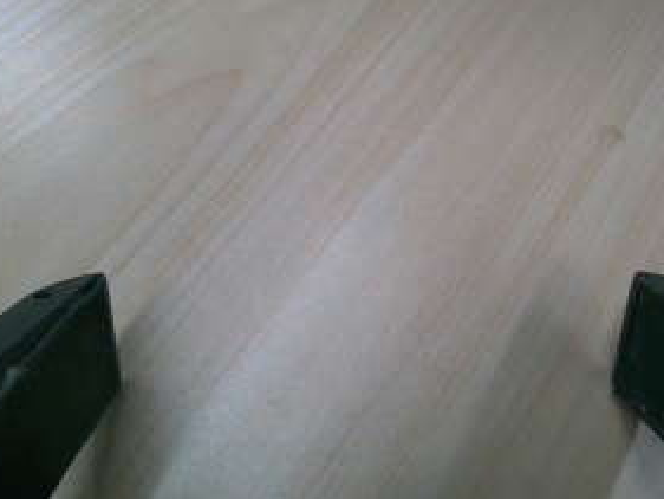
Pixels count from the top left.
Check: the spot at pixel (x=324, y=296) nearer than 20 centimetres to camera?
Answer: yep
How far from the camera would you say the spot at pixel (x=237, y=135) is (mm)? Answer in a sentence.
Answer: Looking through the camera, the spot at pixel (x=237, y=135) is about 122 millimetres away.
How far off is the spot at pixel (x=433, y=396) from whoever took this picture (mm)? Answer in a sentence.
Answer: Seen from the camera, the spot at pixel (x=433, y=396) lies at a depth of 96 millimetres.
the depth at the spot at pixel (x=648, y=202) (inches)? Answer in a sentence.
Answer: The spot at pixel (x=648, y=202) appears at a camera distance of 4.7 inches.
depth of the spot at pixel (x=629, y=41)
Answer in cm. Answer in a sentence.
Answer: The depth of the spot at pixel (x=629, y=41) is 14.3 centimetres.
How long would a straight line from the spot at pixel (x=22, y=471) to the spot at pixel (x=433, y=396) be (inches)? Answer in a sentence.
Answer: The direct distance between the spot at pixel (x=22, y=471) and the spot at pixel (x=433, y=396) works out to 2.6 inches.
